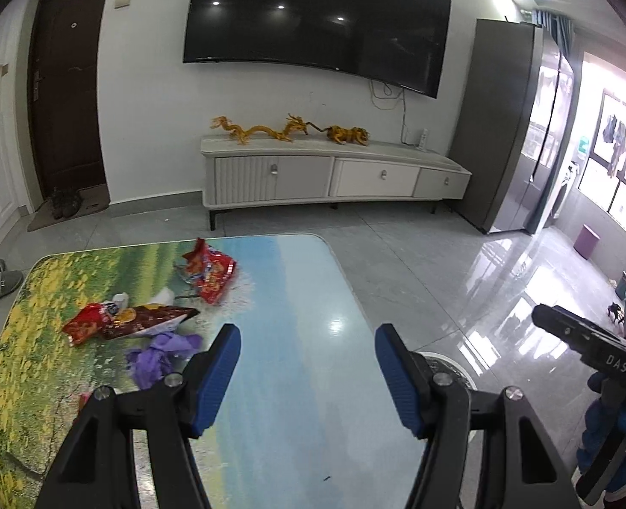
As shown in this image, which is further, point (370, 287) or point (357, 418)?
point (370, 287)

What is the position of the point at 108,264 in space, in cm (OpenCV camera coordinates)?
(-33.1, 1.5, 33.1)

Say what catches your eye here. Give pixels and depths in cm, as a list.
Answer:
- red torn chip bag (212, 276): 33.1 cm
- crumpled purple plastic glove (158, 356): 20.3 cm

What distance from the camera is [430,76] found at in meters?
1.32

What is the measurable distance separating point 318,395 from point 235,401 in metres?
0.08

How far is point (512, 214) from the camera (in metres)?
1.69

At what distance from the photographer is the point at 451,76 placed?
1.44 meters

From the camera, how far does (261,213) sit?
142.3 cm

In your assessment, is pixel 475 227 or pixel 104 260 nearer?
pixel 104 260

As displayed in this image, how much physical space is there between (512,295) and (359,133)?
1.29 metres

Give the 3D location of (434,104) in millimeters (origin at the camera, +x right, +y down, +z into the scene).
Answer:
(895, -1102, 1552)

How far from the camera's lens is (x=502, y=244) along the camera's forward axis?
1674mm

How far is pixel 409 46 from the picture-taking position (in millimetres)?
1157

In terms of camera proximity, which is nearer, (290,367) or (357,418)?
(357,418)

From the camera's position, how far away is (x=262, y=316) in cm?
31.3

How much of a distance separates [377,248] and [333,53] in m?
1.08

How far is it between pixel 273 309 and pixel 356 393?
14.5cm

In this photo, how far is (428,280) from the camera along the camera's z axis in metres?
1.18
